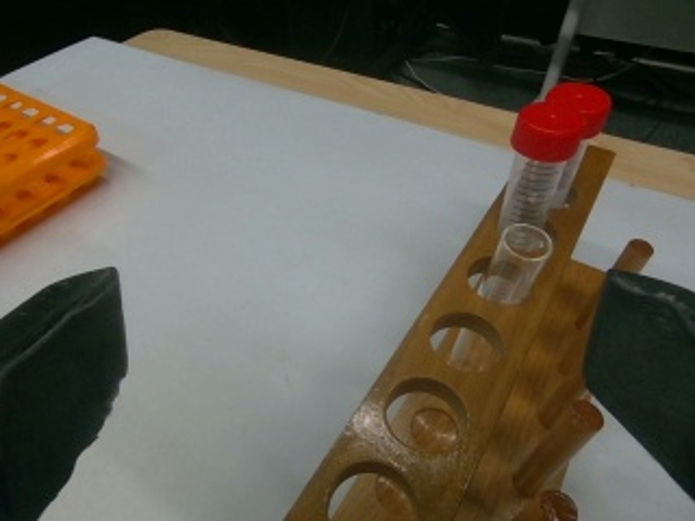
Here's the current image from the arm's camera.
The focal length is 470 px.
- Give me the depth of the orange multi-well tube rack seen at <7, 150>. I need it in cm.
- Approx. 31.7 cm.
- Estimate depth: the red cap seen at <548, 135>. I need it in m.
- Approx. 0.147 m.
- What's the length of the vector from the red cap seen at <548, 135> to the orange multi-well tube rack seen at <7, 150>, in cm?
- Approx. 32.7 cm.
